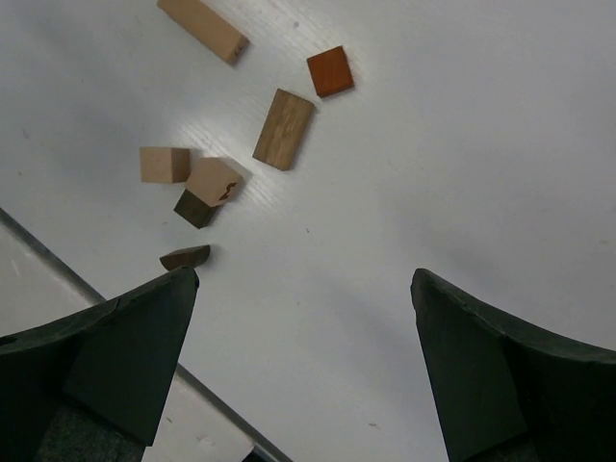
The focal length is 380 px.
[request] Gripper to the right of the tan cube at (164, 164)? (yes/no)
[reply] yes
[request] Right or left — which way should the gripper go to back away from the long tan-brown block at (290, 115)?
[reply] right
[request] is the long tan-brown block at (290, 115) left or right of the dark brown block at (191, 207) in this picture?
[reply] right
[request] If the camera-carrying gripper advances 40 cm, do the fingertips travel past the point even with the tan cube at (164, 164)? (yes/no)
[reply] yes
